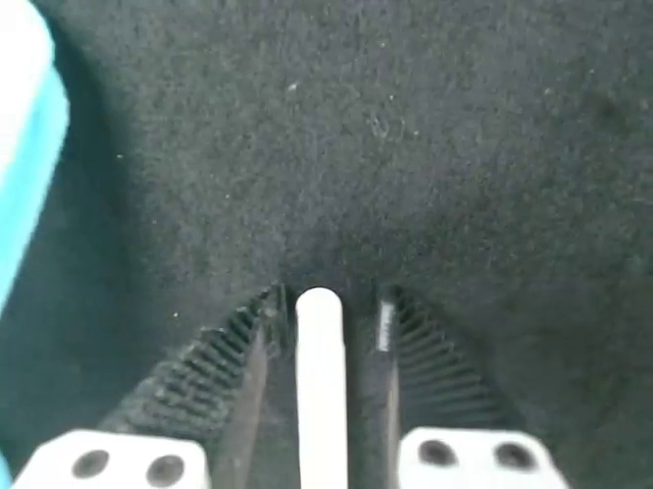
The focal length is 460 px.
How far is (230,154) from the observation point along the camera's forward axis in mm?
113

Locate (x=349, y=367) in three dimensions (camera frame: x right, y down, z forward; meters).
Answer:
(0.008, 0.034, 0.125)

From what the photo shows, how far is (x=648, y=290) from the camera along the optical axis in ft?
0.39

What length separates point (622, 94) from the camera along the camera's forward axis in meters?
0.11

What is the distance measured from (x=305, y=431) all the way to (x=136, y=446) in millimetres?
55

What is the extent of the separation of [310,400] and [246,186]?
0.186 ft

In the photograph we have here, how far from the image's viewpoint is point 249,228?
0.12m

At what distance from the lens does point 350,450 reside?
133 mm

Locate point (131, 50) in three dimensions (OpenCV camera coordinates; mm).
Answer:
(-44, -44, 108)

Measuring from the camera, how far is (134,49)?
0.11 metres

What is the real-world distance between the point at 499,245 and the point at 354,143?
4.5 centimetres

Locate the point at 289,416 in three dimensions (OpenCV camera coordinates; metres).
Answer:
(-0.009, 0.049, 0.130)

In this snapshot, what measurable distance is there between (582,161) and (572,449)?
0.08m

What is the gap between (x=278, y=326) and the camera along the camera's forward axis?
11.4 cm

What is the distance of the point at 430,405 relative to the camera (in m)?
0.09

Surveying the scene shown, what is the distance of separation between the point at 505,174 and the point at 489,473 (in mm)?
69

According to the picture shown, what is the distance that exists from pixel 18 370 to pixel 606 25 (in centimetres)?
17.3

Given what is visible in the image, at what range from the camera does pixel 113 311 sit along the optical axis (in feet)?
0.41
